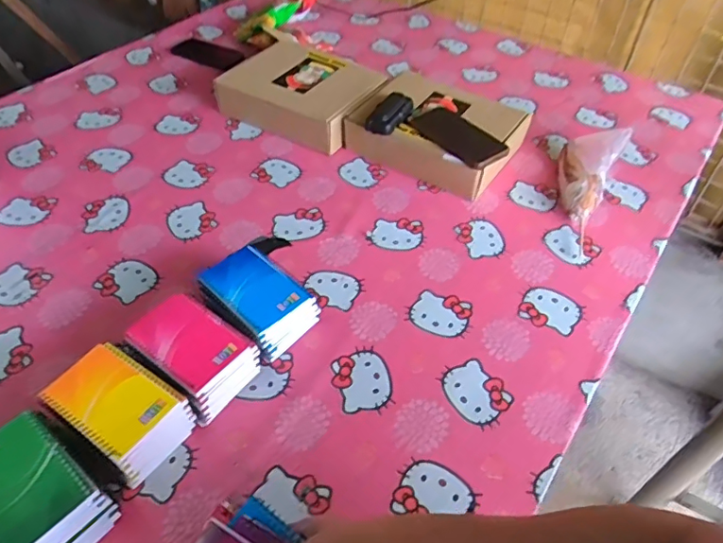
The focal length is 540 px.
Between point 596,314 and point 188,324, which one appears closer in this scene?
point 188,324

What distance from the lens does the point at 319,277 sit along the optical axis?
2.604 ft

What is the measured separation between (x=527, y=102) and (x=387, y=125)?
41.0 centimetres

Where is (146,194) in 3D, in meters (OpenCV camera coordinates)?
(-0.369, -0.132, 0.920)

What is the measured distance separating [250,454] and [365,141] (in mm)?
575

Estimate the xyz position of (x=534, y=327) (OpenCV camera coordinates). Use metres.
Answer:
(0.237, 0.077, 0.738)

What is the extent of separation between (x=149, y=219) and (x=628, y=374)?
1552 mm

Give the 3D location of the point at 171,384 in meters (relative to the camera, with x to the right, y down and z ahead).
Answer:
(-0.210, 0.125, 0.594)

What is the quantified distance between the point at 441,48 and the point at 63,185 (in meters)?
0.913

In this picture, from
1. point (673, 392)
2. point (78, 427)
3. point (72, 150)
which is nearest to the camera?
point (78, 427)

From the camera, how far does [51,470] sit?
52.2 cm

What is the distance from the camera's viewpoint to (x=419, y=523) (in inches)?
16.56

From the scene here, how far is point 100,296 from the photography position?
76.2cm

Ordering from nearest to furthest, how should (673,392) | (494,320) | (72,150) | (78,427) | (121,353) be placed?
(78,427), (121,353), (494,320), (72,150), (673,392)

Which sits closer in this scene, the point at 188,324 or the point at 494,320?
the point at 188,324

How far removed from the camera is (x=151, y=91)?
45.59 inches

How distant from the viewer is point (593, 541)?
40.4cm

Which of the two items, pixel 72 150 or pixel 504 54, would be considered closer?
pixel 72 150

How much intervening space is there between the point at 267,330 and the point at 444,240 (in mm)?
337

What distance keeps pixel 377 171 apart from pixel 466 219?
0.195 metres

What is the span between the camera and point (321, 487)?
0.579 metres

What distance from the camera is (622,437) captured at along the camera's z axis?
1.658 meters

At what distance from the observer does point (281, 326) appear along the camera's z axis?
0.671 meters
